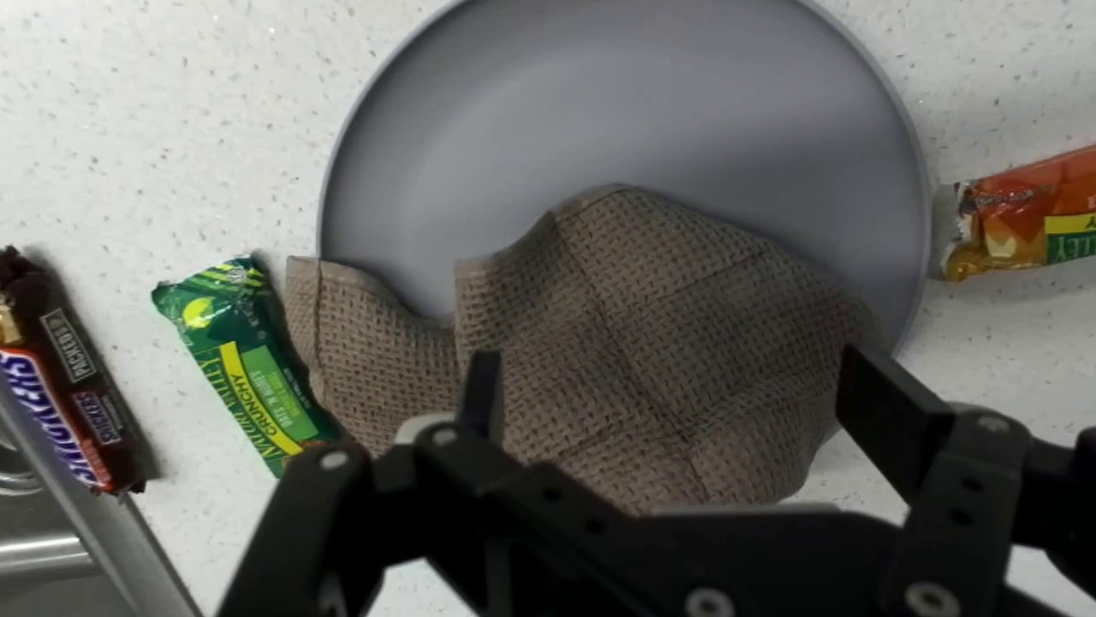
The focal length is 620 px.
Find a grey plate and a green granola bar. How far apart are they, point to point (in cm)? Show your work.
Grey plate: pixel (713, 101), depth ~ 25.7 cm
Green granola bar: pixel (223, 309), depth ~ 28.1 cm
Offset in the image plane ~ 23.1 cm
Depth offset = 28.1 - 25.7 = 2.4 cm
Total distance = sqrt(offset in the image plane**2 + depth offset**2) = sqrt(23.1**2 + 2.4**2) = 23.2 cm
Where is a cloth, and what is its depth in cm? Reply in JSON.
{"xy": [668, 331], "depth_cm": 24.2}
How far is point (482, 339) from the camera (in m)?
0.25
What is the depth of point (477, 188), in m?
0.28
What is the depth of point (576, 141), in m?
0.27
